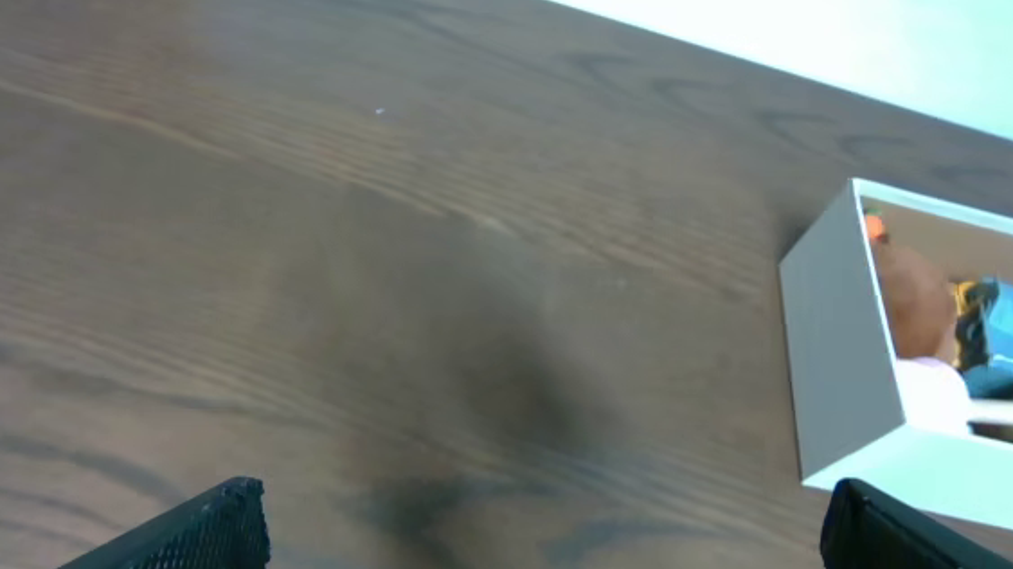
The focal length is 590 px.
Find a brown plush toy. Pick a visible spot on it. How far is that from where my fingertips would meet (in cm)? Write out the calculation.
Where the fingertips would meet: pixel (530, 510), depth ≈ 9.5 cm
Brown plush toy: pixel (911, 278), depth ≈ 36.5 cm
Ahead = object depth - fingertip depth = 36.5 - 9.5 = 27.0 cm
Right of the fingertips ≈ 23.7 cm
Down from the fingertips ≈ -5.0 cm
Distance = √(ahead² + right² + down²) = √(27.0² + 23.7² + (-5.0)²) = 36.3 cm
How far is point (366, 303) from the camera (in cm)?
39.4
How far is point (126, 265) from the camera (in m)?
0.376
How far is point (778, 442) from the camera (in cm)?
39.3
